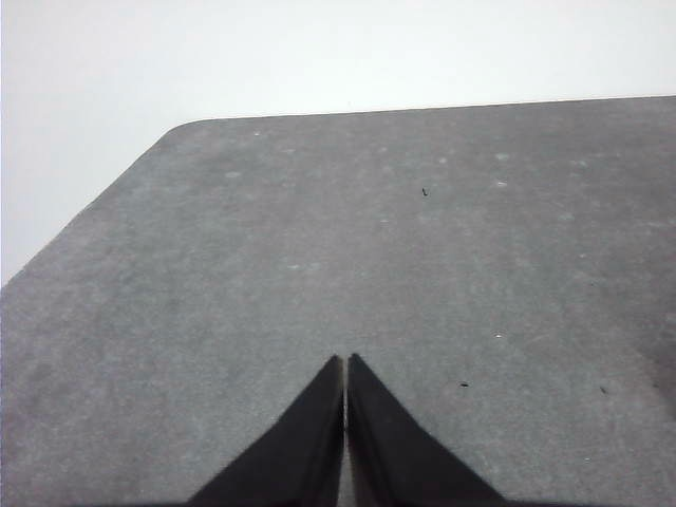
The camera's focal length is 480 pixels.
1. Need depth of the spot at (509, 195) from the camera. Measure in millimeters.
462
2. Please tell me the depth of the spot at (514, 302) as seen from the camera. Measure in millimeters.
328
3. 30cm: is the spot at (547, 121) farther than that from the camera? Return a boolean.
true
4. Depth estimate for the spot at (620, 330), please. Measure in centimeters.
29.9
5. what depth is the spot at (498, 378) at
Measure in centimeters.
27.2
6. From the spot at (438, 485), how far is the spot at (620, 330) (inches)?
11.0
